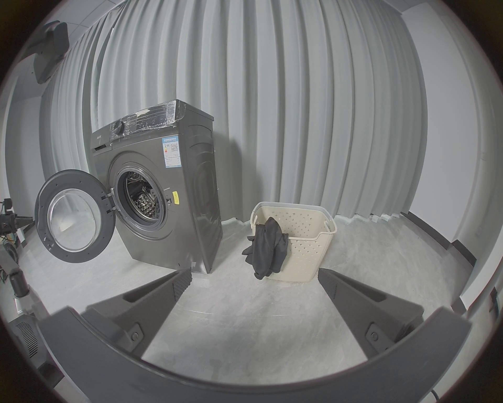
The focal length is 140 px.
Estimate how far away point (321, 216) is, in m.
0.700
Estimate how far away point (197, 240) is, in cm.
59.4
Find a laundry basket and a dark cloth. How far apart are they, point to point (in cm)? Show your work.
Laundry basket: at (310, 227), depth ~ 76.7 cm
Dark cloth: at (266, 254), depth ~ 51.7 cm
Difference across the image ~ 29.3 cm
Depth difference = 76.7 - 51.7 = 25.0 cm
Total distance = sqrt(difference across the image**2 + depth difference**2) = sqrt(29.3**2 + 25.0**2) = 38.5 cm
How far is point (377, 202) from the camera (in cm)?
113.1
